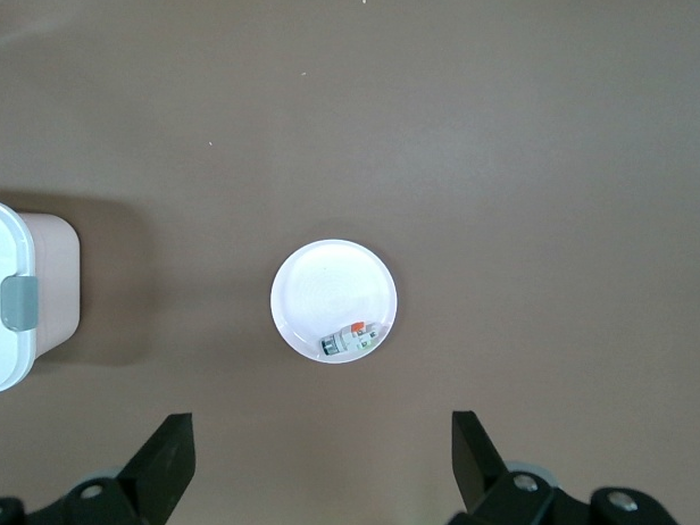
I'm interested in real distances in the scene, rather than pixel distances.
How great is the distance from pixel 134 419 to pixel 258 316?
264 millimetres

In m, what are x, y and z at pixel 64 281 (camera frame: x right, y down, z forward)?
(-0.395, 0.026, 0.604)

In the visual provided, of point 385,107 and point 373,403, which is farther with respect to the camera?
point 373,403

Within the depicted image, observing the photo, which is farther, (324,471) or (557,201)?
(324,471)

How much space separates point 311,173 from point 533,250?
0.34 metres

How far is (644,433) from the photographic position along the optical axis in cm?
67.2

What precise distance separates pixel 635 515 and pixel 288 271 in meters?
0.57

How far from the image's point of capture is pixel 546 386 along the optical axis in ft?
2.19

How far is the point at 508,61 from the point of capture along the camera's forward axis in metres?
0.61

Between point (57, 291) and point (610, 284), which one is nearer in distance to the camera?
point (57, 291)

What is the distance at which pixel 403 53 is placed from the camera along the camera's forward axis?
2.006ft

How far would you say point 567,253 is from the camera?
64.1 cm

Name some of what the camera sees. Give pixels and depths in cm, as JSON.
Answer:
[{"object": "pink plate", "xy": [326, 286], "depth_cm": 65.1}]

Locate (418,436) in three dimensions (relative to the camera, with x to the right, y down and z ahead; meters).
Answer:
(0.107, 0.272, 0.683)

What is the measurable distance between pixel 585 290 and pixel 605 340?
8.4 cm

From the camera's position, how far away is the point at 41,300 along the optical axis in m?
0.55

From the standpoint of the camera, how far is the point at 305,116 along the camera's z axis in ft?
2.06

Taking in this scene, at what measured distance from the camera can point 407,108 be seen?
62.1cm
